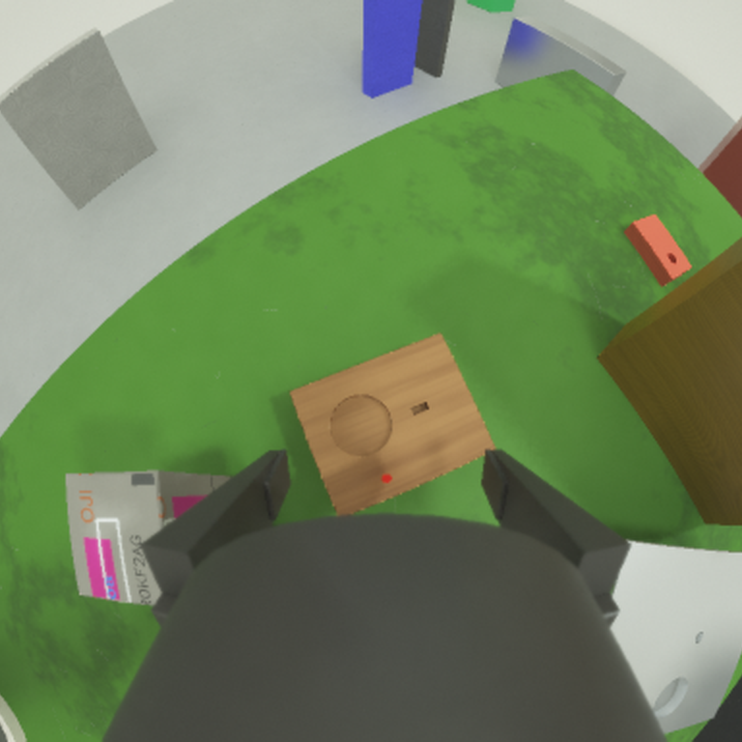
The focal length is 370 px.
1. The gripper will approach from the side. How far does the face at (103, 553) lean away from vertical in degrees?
90 degrees.
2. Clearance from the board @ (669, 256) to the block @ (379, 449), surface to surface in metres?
0.220 m.
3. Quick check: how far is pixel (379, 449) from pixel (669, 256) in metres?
0.302 m.
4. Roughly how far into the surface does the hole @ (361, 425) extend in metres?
0.004 m.
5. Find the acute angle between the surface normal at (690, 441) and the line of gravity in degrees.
90 degrees.
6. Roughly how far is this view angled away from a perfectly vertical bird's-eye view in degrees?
17 degrees.
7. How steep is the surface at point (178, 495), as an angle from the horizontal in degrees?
90 degrees.
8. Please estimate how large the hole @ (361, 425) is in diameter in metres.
0.031 m.
